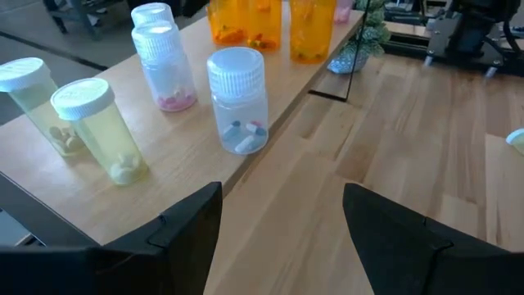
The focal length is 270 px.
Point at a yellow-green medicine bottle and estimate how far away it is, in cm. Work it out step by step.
Position in the image: (28, 84)
Endpoints: (15, 60), (57, 151)
Size in the image = √((57 − 15)² + (151 − 60)²) = 100 px
Real size ≈ 6.1 cm
Depth = focal length × real size / size in the image = 270 × 6.1 / 100 = 16.5 cm
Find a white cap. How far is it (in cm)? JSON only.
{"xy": [83, 97], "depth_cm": 12.6}
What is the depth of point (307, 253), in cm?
27.7
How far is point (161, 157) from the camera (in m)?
0.181
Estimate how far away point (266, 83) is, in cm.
24.4
